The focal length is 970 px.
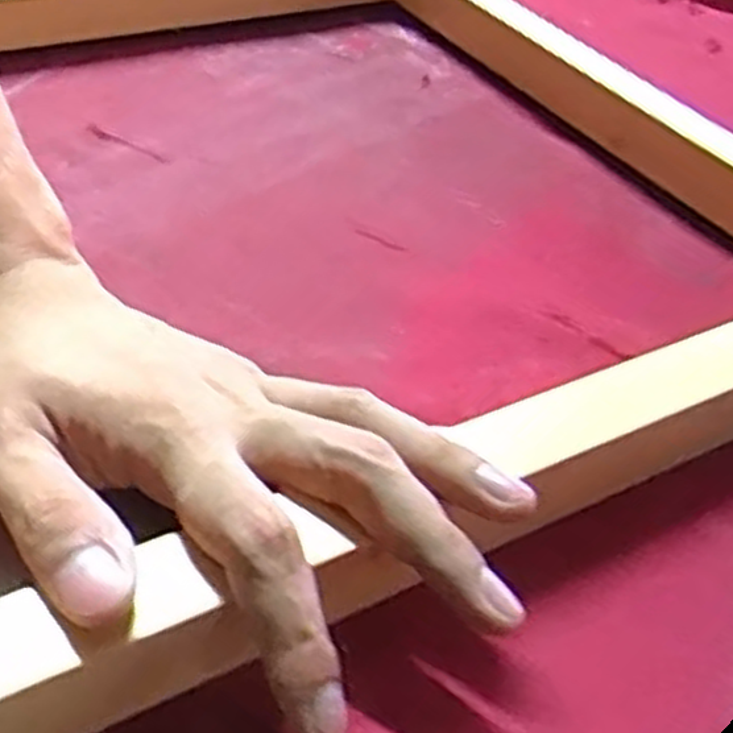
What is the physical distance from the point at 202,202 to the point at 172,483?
0.657 ft

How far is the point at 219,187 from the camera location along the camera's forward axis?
417 millimetres

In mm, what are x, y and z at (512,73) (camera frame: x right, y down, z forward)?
(77, -159, 533)

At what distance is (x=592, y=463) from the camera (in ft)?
0.965

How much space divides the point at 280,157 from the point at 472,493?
234mm

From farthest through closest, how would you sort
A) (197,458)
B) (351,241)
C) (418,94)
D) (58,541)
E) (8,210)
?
(418,94) > (351,241) > (8,210) > (197,458) > (58,541)

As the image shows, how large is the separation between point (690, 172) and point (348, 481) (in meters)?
0.292

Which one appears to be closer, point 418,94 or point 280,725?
point 280,725

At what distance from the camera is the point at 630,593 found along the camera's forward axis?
0.997 ft

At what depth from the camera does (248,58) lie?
507mm

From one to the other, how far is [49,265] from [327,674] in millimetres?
144

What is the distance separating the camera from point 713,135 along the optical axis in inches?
18.23

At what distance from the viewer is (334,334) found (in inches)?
14.68

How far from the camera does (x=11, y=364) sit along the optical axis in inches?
9.84

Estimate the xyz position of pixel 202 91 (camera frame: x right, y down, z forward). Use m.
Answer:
(-0.082, -0.138, 0.473)

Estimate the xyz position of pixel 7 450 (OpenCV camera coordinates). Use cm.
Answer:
(-8.9, 2.1, 23.1)

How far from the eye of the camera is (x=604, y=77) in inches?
19.53

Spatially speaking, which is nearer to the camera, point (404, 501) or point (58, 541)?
point (58, 541)

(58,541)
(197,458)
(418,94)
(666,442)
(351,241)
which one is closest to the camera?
(58,541)

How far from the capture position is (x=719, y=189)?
1.505 ft

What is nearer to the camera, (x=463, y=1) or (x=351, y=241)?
(x=351, y=241)

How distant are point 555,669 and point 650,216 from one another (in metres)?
0.254

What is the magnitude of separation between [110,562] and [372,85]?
36.2 centimetres
